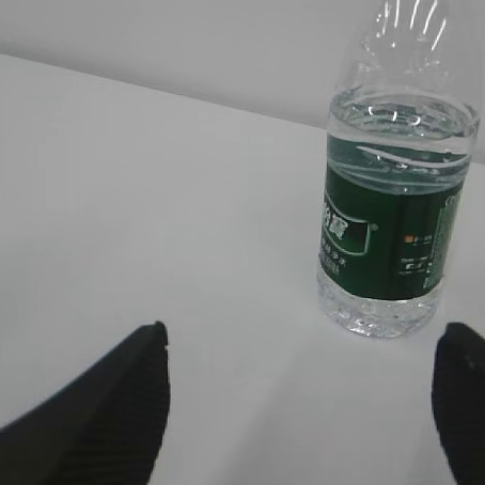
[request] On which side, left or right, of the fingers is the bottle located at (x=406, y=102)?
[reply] Right
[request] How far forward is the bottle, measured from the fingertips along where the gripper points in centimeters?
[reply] 10cm
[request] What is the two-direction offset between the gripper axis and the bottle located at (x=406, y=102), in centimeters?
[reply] Right 4cm and up 4cm
